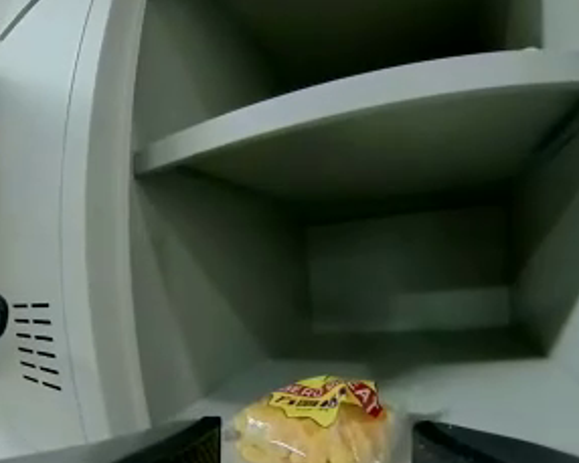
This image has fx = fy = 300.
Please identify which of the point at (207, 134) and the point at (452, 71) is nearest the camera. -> the point at (452, 71)
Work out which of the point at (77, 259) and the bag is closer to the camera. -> the bag
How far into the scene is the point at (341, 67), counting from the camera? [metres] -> approx. 0.475 metres
